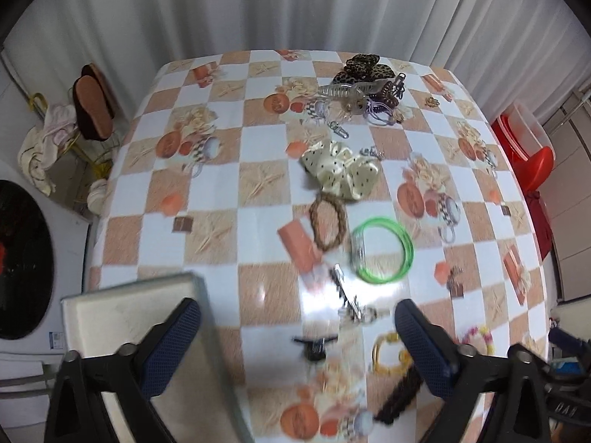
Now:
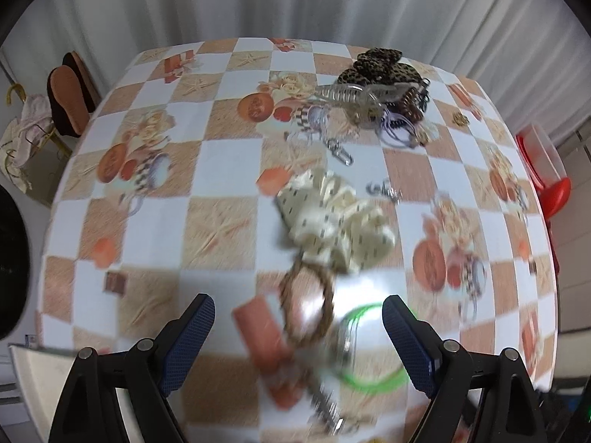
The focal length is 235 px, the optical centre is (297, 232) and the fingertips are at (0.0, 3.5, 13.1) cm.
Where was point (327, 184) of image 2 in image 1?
[333, 147]
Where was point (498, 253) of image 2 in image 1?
[469, 196]
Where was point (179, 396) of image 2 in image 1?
[237, 303]
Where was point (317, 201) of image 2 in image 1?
[328, 154]
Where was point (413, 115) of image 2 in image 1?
[390, 102]
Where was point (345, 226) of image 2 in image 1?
[347, 169]
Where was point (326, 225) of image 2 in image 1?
[336, 166]
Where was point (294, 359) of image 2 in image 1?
[323, 261]
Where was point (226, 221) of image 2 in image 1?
[267, 175]
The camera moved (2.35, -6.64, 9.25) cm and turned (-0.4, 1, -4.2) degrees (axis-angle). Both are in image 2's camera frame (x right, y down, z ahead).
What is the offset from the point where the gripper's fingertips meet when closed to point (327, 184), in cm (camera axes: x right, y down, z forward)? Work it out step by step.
Match in image 1: (333, 147)
Lens distortion: too large to triangulate
Estimated depth ≈ 19.2 cm
Right of the camera = (x − centre x) × depth / focal length = (327 − 297) × 19.2 / 235 = 2.5 cm
Down from the camera = (y − centre y) × depth / focal length = (184 − 232) × 19.2 / 235 = -3.9 cm
Offset = (right, down, depth) − fingertips = (2.5, -3.9, 19.2) − (0.0, 3.5, 13.1) = (2.5, -7.4, 6.1) cm
Between the fingers? no
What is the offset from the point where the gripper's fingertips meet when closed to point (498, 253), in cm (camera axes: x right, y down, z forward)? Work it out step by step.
Match in image 1: (469, 196)
Lens distortion: too large to triangulate
Estimated depth ≈ 21.0 cm
Right of the camera ≈ 24.8 cm
Down from the camera ≈ 2.6 cm
Offset = (right, down, depth) − fingertips = (24.8, 2.6, 21.0) − (0.0, 3.5, 13.1) = (24.8, -0.9, 7.9) cm
Between the fingers? no
